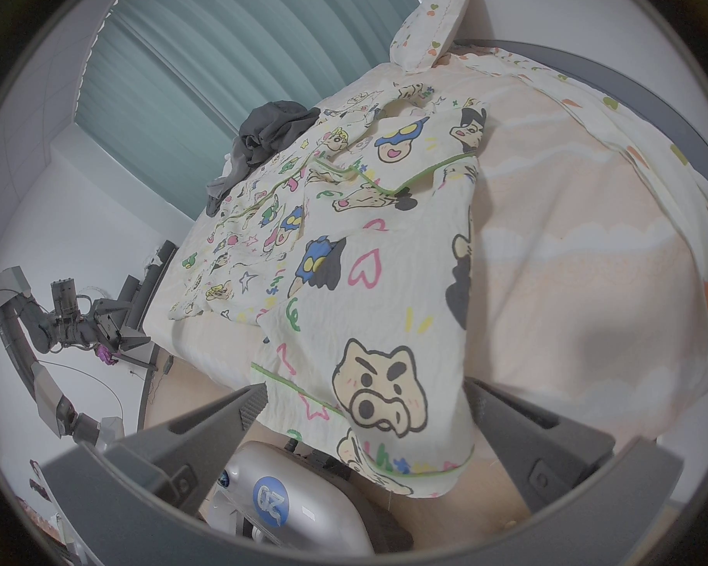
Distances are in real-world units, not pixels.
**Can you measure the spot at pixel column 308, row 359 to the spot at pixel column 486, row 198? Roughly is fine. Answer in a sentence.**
The distance is about 14 centimetres.

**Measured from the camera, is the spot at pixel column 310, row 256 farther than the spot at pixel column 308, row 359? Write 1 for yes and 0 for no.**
1

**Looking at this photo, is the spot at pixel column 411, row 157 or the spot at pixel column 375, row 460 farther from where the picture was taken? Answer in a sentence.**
That's the spot at pixel column 411, row 157.

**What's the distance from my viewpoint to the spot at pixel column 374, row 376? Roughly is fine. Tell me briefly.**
Maybe 8 centimetres.

